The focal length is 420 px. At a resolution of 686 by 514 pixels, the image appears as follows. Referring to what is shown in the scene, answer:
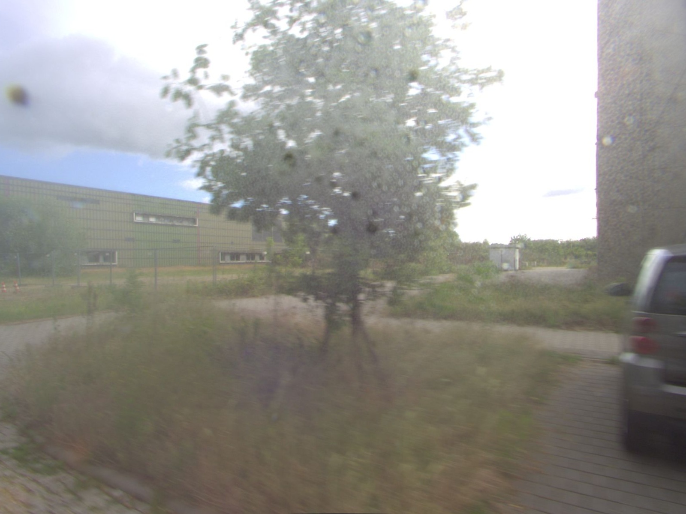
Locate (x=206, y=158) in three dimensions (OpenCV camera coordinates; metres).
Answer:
(-1.23, -0.86, 3.81)

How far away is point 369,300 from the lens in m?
4.54

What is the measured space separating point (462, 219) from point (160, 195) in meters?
62.6

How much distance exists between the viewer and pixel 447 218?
457 cm

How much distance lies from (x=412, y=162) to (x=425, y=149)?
18 centimetres

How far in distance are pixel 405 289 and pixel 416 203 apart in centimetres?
94

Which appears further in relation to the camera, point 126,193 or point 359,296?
point 126,193

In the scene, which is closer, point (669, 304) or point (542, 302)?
point (669, 304)

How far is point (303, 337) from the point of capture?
676 cm

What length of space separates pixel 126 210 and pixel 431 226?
60.1 m

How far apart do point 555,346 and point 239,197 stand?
17.5 feet

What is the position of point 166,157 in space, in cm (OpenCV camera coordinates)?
(-152, -83, 362)

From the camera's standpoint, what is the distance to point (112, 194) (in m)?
54.6

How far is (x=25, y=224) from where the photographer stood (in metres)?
31.8

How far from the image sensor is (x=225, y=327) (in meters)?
6.58

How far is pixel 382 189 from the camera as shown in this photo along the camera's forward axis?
3.94 metres

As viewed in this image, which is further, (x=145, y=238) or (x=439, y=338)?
(x=145, y=238)

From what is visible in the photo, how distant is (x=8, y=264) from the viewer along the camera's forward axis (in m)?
32.2

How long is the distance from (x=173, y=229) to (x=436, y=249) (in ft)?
208

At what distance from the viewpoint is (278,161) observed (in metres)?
4.01

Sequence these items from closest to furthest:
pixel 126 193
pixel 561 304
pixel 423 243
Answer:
pixel 423 243 → pixel 561 304 → pixel 126 193

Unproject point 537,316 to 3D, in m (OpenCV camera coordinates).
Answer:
(3.86, 1.13, 8.38)

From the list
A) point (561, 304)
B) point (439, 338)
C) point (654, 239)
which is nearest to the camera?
point (439, 338)
